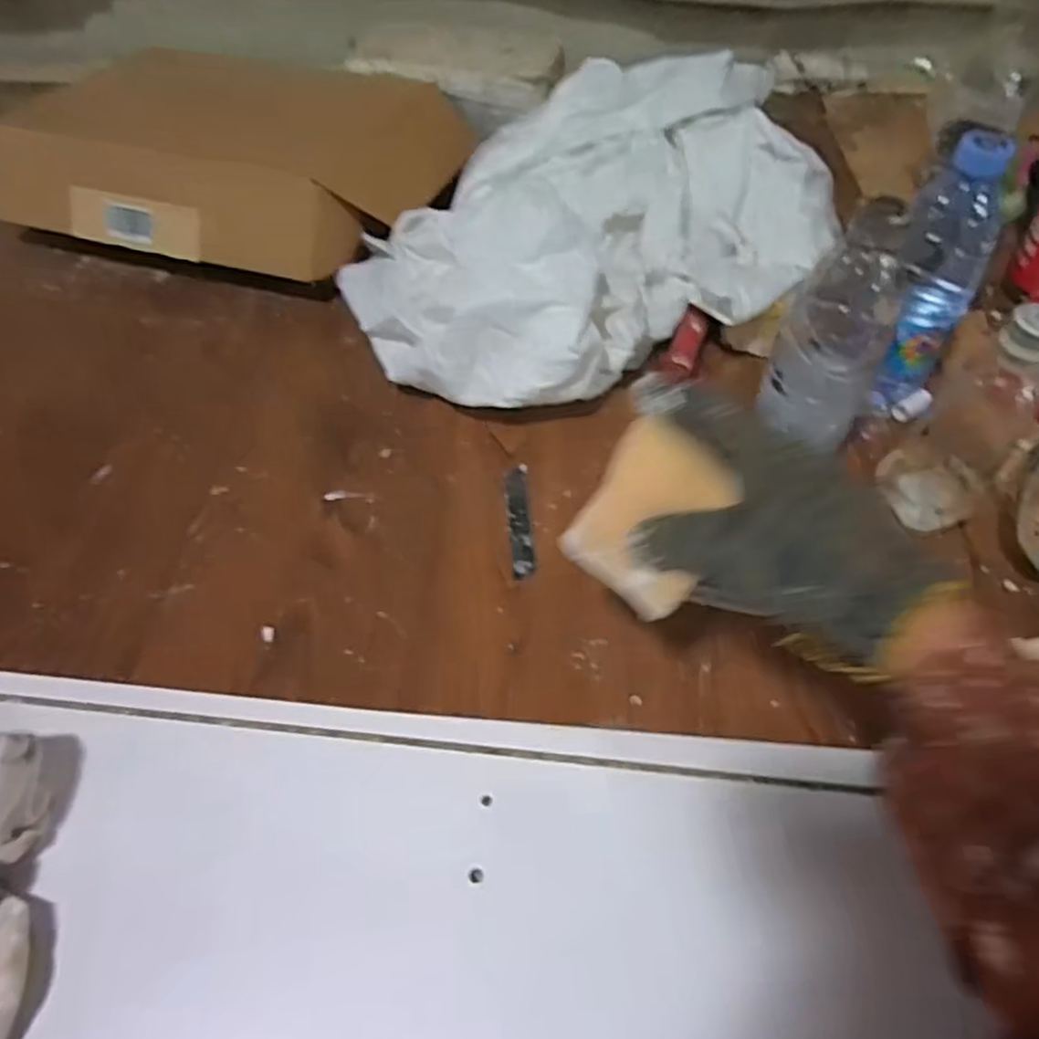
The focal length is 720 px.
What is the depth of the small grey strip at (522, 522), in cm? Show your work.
Endpoints: (514, 467), (525, 577)
Real size ≈ 8.0 cm
Size in pixels = sqrt((525 - 514)^2 + (577 - 467)^2) = 111 px
Depth = focal length * real size / size in pixels = 720 * 8.0 / 111 = 51.9 cm
